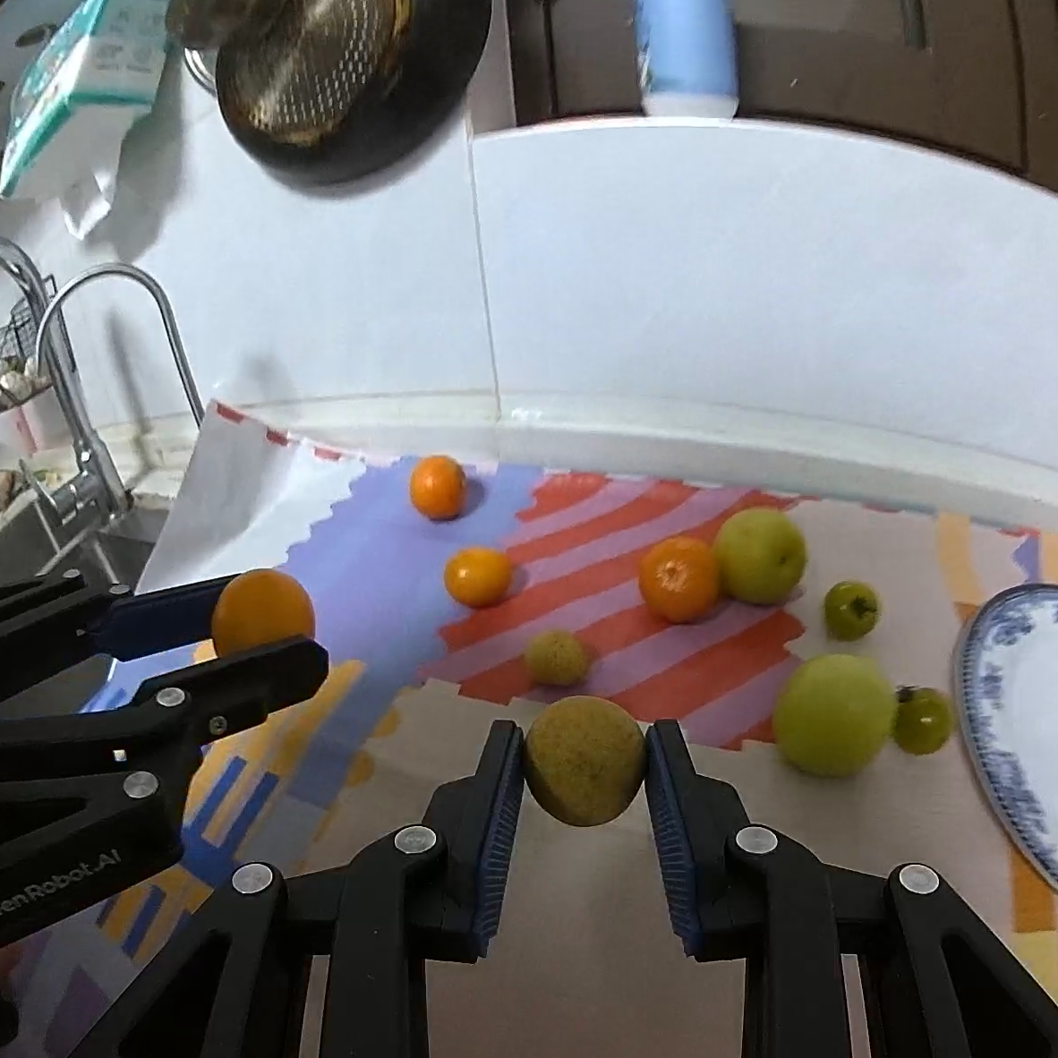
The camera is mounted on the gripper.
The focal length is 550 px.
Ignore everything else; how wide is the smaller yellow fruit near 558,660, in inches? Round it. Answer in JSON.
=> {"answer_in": 1}
